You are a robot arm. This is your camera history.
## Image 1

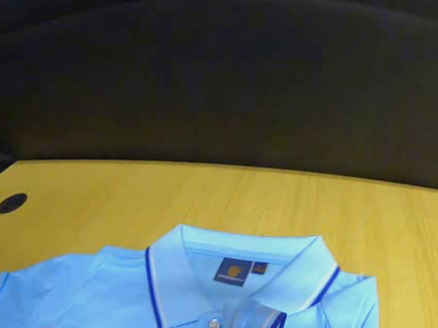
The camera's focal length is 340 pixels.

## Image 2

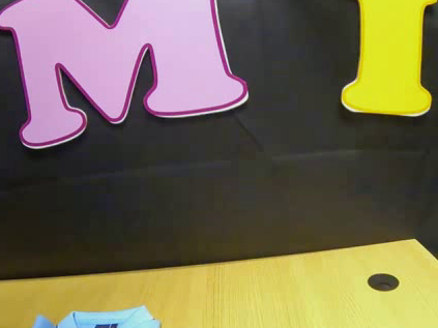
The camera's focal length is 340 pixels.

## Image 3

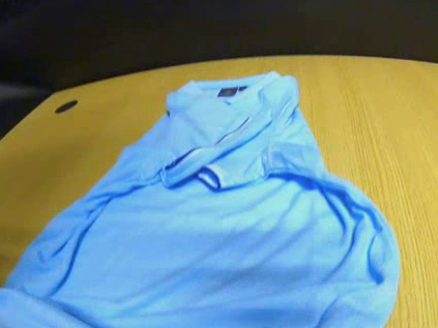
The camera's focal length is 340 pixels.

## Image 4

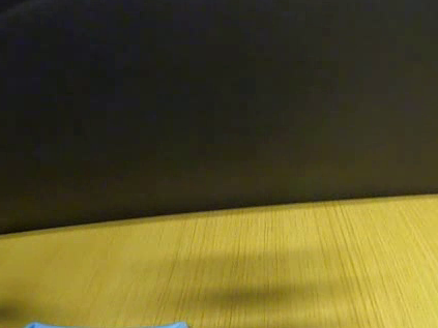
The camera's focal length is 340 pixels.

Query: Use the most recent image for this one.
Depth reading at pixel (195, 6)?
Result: The depth is 18.2 centimetres.
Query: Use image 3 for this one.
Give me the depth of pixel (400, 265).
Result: Approximately 20.6 centimetres.
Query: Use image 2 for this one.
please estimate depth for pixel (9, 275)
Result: Looks like 61.7 centimetres.
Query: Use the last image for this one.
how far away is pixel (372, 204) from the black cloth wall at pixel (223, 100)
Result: Looks like 17.5 centimetres.
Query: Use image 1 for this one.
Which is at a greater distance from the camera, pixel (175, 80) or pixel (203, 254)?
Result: That would be pixel (175, 80).
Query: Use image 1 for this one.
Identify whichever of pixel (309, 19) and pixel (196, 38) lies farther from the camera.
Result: Pixel (196, 38) is deeper.
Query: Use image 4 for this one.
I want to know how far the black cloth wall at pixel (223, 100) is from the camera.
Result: The camera is 22.9 centimetres from the black cloth wall at pixel (223, 100).
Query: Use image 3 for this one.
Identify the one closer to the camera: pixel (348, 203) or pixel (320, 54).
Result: It's pixel (348, 203).
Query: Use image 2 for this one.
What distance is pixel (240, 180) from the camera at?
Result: 54.1 centimetres from the camera.
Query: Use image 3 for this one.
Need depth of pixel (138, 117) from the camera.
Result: The camera is 51.6 centimetres from pixel (138, 117).
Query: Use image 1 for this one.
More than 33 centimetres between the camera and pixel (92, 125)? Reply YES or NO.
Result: YES.
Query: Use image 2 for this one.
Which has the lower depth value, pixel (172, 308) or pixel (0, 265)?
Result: Closer: pixel (172, 308)
